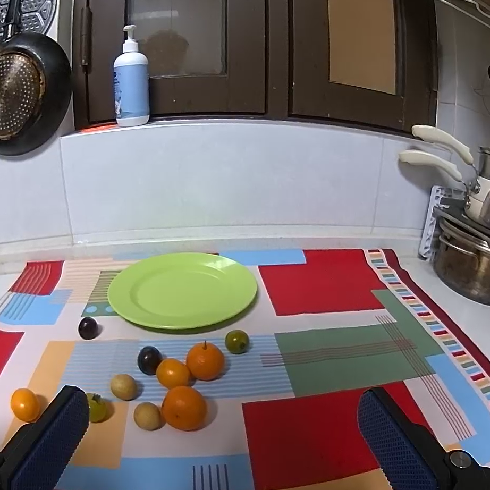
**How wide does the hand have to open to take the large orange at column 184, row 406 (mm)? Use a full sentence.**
The large orange at column 184, row 406 is roughly 39 mm across.

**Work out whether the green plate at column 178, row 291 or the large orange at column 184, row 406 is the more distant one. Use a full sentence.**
Between the large orange at column 184, row 406 and the green plate at column 178, row 291, the one that lies farther from the camera is the green plate.

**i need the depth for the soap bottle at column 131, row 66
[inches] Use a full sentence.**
Relative to the camera, the soap bottle at column 131, row 66 sits at a depth of 16.7 in.

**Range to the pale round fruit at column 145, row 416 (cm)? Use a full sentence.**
The estimated depth of the pale round fruit at column 145, row 416 from the camera is 26.9 cm.

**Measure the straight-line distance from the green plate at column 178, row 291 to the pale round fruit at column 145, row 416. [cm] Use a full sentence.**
distance from the green plate at column 178, row 291 to the pale round fruit at column 145, row 416 is roughly 24.4 cm

